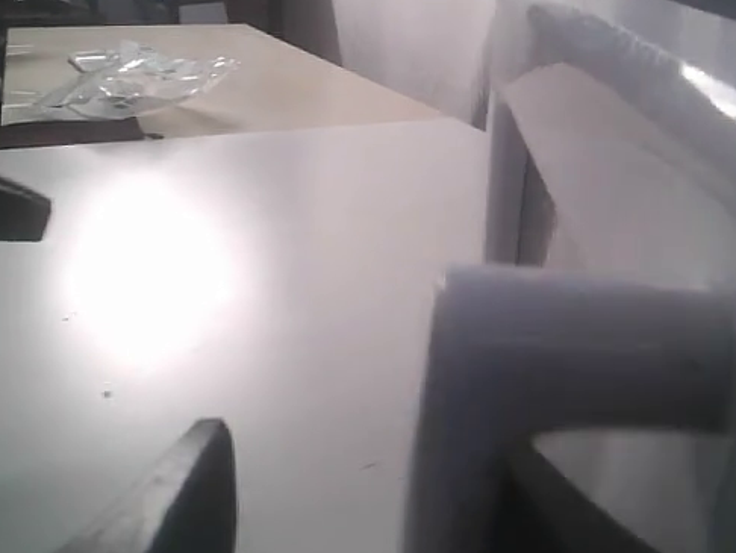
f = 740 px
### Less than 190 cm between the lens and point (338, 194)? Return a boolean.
true

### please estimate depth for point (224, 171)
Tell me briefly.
Estimated at 87.8 cm.

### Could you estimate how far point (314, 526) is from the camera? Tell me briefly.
38.7 cm or so.

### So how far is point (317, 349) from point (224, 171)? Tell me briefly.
About 41.0 cm.

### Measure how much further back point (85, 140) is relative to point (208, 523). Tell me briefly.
Close to 87.9 cm.

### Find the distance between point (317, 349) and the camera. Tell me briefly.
Estimated at 53.2 cm.

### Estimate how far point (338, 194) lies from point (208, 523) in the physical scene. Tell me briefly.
About 73.7 cm, straight-line.

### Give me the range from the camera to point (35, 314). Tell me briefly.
56.5 cm, roughly.

